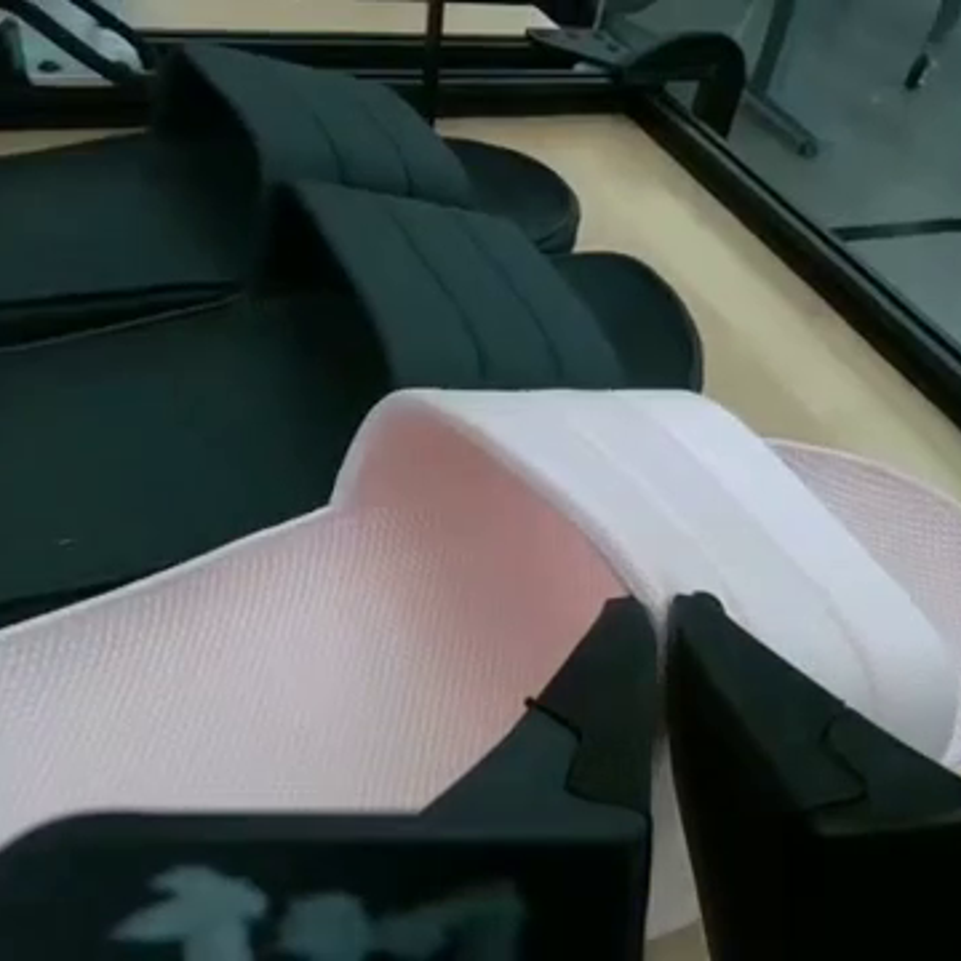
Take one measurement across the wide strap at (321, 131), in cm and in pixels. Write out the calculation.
Physical size ≈ 9.8 cm
Edges: (158, 96), (458, 161)
Size in pixels = sqrt((458 - 158)^2 + (161 - 96)^2) = 307 px
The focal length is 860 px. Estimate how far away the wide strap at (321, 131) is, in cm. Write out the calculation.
Distance from the camera = focal length * physical size / size in pixels = 860 * 9.8 / 307 = 27.5 cm
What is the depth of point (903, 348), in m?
0.40
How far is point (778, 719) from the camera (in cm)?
7.1
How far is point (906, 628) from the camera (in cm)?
13.6
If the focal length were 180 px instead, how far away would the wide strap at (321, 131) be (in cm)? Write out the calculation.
Distance from the camera = focal length * physical size / size in pixels = 180 * 9.8 / 307 = 5.7 cm
